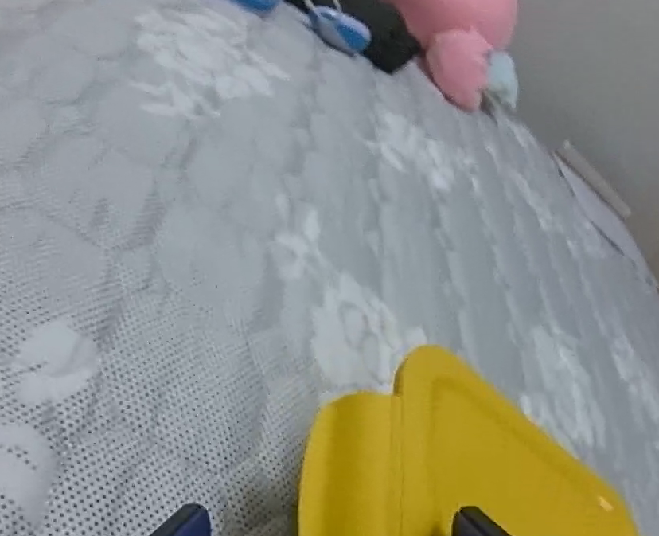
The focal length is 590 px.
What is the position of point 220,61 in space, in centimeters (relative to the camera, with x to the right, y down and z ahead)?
(-8.5, -16.5, 44.7)

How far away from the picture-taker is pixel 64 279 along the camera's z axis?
0.221 metres

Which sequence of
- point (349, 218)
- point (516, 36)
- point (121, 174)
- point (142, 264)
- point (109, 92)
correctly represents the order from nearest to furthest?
point (142, 264), point (121, 174), point (109, 92), point (349, 218), point (516, 36)

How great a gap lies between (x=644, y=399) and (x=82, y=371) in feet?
2.091

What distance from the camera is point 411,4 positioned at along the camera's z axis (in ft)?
2.845

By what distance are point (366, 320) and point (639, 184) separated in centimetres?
126.6

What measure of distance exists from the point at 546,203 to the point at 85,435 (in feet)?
2.702

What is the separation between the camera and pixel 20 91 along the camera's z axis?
276 mm

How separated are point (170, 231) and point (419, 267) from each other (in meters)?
0.212

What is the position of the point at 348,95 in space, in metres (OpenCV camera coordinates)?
(0.019, -0.176, 0.589)

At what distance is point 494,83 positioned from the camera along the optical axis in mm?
937

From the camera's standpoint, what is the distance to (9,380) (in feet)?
0.585

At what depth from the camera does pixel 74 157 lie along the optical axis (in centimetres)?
27.2

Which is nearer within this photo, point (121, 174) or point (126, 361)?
point (126, 361)

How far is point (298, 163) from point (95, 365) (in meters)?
0.245

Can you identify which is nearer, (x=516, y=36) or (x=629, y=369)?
(x=629, y=369)

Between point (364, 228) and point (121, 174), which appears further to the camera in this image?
point (364, 228)

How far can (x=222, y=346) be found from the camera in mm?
256

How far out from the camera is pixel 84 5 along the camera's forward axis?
1.245 ft

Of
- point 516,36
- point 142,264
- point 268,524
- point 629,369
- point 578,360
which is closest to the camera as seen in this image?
point 268,524

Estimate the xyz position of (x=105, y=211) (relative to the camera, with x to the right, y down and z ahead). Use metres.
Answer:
(-0.103, -0.029, 0.262)

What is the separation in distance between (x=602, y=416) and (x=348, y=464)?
0.432 meters

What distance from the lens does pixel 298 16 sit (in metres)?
0.659
